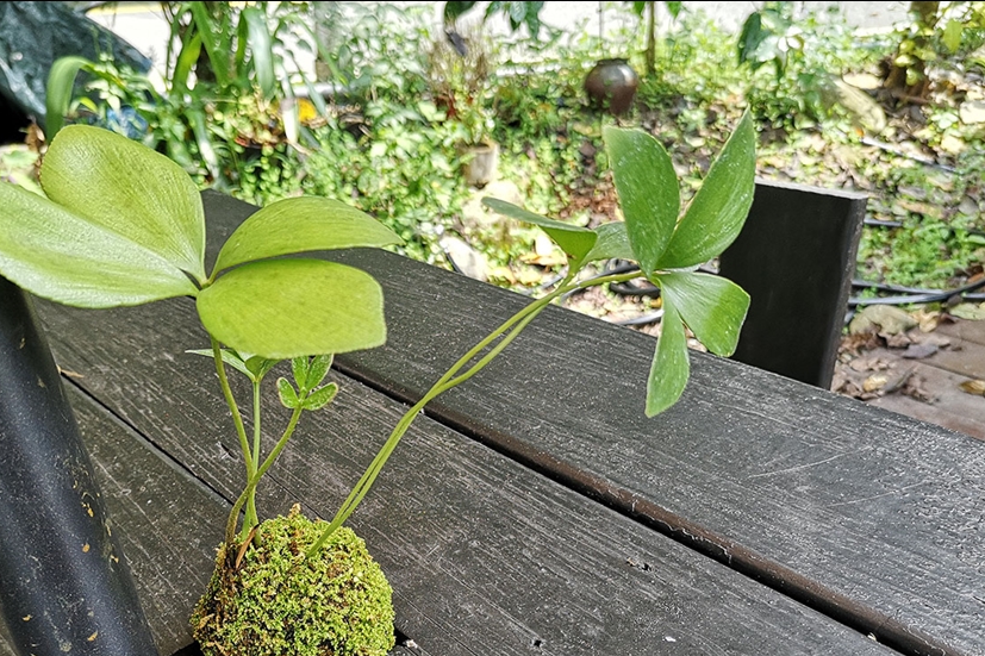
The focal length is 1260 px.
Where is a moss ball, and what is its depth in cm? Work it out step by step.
Position in the image: (294, 614)
Edges: (199, 643), (387, 583)
Apparent size = √((387 − 199)² + (643 − 583)²) = 197 px
True size ≈ 8.1 cm
Distance = focal length × true size / apparent size = 1260 × 8.1 / 197 = 51.8 cm
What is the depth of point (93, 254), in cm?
38.8
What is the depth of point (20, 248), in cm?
37.2
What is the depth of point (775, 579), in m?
0.56
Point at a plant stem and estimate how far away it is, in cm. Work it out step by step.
Position in the image: (440, 388)
Edges: (306, 555), (571, 272)
Apparent size = √((571 − 306)² + (555 − 272)²) = 388 px
True size ≈ 14.6 cm
Distance = focal length × true size / apparent size = 1260 × 14.6 / 388 = 47.4 cm
